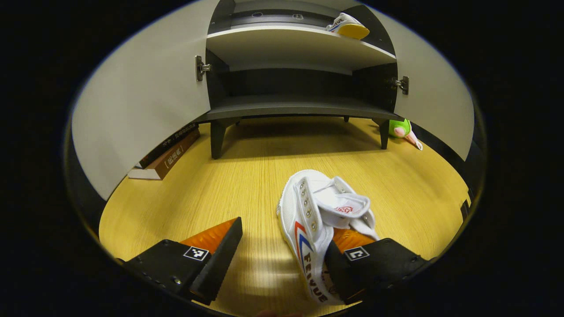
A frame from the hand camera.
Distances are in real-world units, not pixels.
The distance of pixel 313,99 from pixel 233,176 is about twenty-eight centimetres.
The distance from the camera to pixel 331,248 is eight centimetres.
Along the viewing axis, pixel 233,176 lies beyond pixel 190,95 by eight centimetres.
